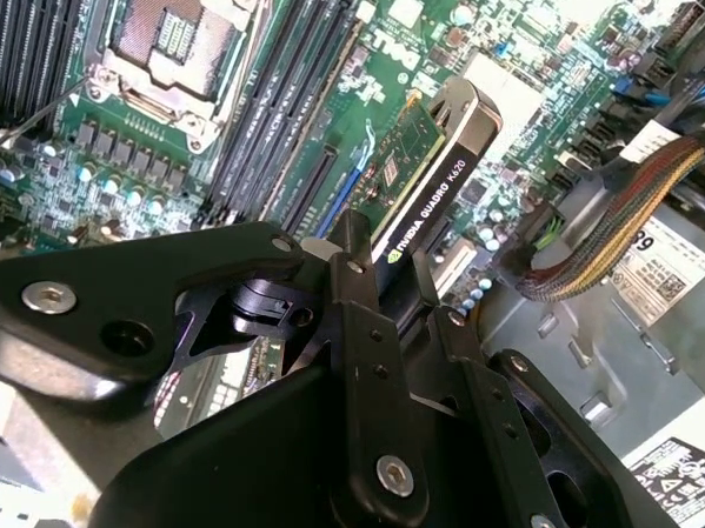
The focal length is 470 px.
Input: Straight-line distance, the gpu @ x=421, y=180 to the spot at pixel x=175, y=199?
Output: 20 cm
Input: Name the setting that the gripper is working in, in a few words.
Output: Inside an open computer
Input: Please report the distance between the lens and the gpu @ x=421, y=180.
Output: 13 cm
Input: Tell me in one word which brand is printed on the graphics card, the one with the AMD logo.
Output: NVIDIA
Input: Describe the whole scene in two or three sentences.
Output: A black gripper reaches over a green circuit board inside an open computer, with its fingers around a graphics card labelled NVIDIA Quadro K620. A processor socket and rows of long dark slots are at the upper left. A bundle of multicoloured cables curves over a grey metal area with white labels on the right.
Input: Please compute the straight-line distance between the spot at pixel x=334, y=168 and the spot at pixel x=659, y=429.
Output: 20 cm
